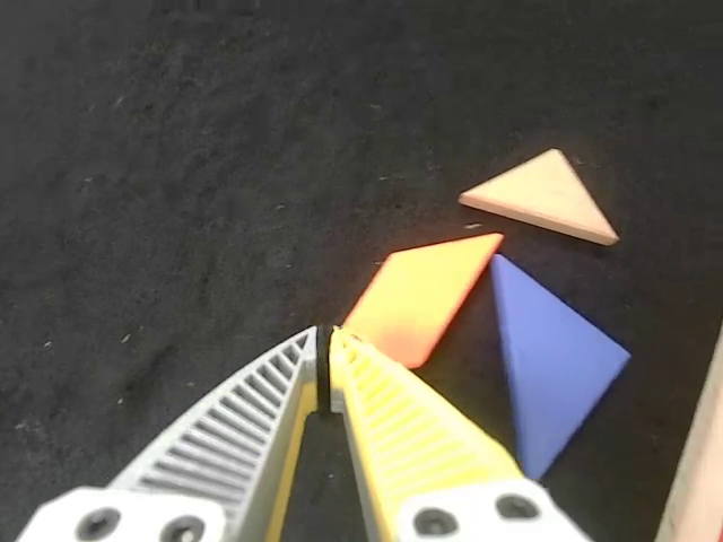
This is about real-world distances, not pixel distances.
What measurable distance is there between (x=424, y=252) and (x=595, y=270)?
5.5 centimetres

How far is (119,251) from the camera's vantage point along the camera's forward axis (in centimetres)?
16.9

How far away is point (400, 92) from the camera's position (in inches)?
7.09

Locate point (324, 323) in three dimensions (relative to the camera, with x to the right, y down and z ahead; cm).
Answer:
(-0.8, 1.8, 16.0)

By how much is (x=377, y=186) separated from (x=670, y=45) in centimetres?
11.5

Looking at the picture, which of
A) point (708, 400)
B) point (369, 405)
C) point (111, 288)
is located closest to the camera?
point (369, 405)

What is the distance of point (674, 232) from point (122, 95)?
0.191m

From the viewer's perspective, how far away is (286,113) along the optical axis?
0.180 metres

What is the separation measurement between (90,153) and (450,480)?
16.1 centimetres

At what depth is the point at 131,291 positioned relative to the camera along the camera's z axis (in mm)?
166

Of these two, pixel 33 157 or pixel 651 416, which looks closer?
pixel 651 416

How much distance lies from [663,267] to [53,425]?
19.3 cm

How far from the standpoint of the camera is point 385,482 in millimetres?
85

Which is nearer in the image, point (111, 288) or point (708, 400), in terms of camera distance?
point (708, 400)

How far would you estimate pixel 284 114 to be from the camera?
0.180 metres

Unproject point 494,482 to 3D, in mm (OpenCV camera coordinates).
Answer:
(22, 33, 77)

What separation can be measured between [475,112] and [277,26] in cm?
7.9

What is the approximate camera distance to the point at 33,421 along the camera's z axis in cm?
15.6

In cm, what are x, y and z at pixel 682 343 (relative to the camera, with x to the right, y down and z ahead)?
(9.9, 2.4, 15.3)

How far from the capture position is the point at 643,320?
156mm

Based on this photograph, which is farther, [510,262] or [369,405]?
[510,262]

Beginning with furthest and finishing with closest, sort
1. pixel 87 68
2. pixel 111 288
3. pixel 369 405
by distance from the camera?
pixel 87 68 > pixel 111 288 > pixel 369 405

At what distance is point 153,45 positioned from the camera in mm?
189
